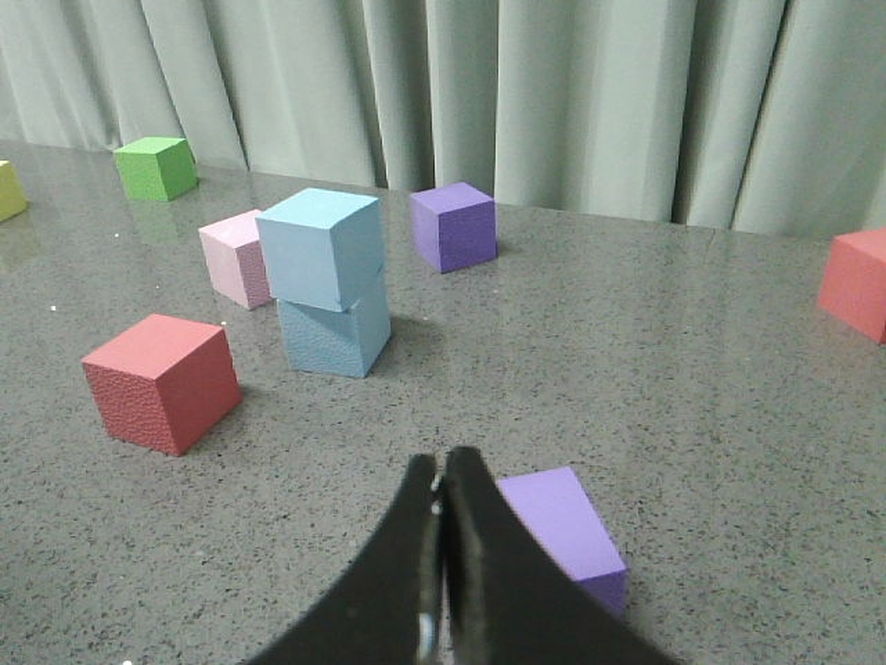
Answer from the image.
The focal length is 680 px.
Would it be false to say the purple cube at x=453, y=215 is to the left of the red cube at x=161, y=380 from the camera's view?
yes
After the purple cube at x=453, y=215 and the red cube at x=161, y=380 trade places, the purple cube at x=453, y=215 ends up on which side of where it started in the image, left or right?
left
